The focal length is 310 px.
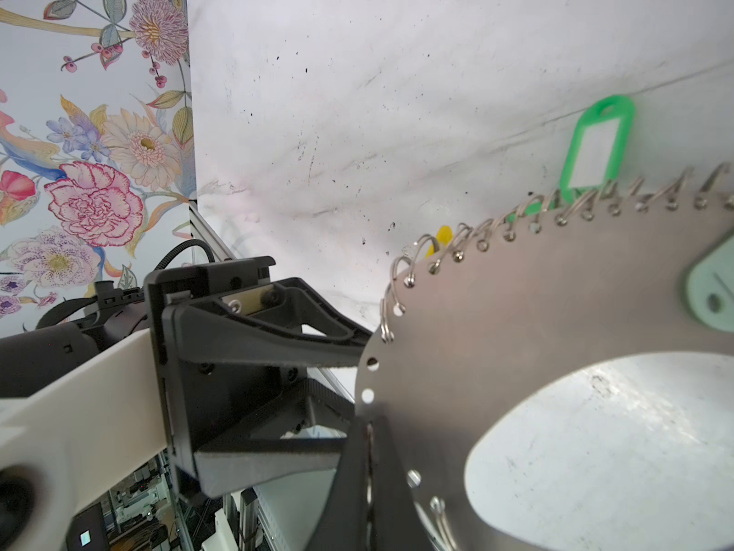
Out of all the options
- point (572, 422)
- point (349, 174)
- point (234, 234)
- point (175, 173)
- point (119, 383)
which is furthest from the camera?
point (175, 173)

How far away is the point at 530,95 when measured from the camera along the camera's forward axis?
159 mm

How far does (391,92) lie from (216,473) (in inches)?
9.29

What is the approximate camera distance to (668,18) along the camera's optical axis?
0.118m

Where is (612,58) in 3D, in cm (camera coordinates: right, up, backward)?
(10.9, 9.0, -13.3)

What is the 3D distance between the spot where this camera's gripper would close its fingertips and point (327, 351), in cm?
2.9

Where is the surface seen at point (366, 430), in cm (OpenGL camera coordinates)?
(0.0, -4.0, -8.7)

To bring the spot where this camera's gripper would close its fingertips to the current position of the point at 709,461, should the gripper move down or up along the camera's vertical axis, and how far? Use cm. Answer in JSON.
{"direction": "down", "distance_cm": 3.1}

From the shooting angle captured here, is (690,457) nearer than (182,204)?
Yes

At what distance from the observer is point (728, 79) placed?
11.2 centimetres

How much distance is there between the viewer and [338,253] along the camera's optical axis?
1.008 feet

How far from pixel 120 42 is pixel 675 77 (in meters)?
0.689

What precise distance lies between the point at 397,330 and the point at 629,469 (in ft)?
0.521

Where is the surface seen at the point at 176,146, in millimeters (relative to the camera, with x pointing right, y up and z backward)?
(-375, 238, -596)

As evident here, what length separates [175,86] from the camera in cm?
54.8

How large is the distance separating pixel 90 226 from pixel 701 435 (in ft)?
2.633

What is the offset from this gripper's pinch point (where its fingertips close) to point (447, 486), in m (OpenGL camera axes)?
(0.027, -0.018, -0.007)

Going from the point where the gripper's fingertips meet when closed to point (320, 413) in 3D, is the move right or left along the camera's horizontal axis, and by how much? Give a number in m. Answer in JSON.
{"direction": "left", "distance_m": 0.022}

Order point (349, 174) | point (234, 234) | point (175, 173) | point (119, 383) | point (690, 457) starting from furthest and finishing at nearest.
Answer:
point (175, 173) > point (234, 234) > point (349, 174) > point (690, 457) > point (119, 383)

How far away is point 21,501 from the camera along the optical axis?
8.9 centimetres

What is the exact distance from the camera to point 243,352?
11.9 cm

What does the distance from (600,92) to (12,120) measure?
28.17 inches

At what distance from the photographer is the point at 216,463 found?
12.8cm

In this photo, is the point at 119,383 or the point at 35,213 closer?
the point at 119,383

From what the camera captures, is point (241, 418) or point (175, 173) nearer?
point (241, 418)

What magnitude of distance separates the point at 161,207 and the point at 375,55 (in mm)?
591

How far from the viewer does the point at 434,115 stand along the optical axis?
0.201 m
